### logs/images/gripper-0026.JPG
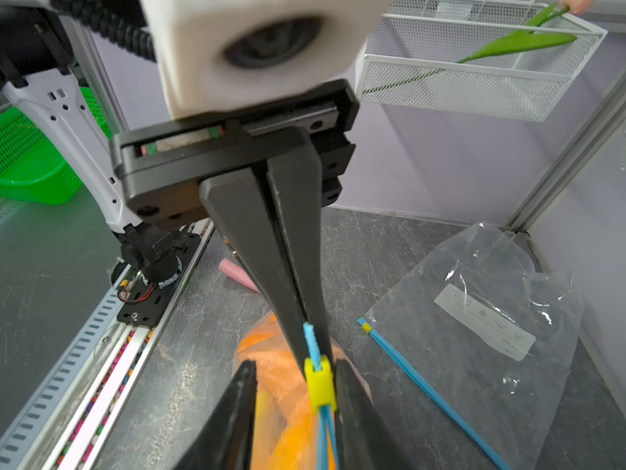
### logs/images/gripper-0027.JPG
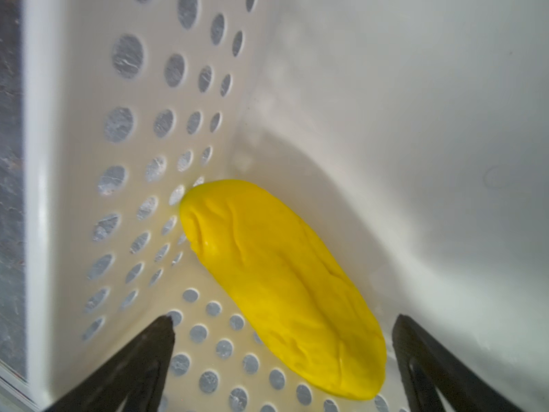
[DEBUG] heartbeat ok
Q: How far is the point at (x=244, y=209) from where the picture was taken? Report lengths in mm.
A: 109 mm
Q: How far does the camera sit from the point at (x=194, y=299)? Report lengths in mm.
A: 131 mm
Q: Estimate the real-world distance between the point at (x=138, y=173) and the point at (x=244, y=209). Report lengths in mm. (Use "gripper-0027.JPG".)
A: 48 mm
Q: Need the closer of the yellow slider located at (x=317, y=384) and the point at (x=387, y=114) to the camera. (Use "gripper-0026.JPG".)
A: the yellow slider located at (x=317, y=384)
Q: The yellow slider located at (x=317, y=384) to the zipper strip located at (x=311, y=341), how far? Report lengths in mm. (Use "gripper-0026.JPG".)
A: 13 mm
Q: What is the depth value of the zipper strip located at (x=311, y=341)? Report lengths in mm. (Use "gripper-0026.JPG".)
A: 93 mm
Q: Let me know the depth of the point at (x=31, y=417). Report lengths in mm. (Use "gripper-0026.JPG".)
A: 334 mm
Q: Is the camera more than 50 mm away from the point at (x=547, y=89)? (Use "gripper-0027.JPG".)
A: yes
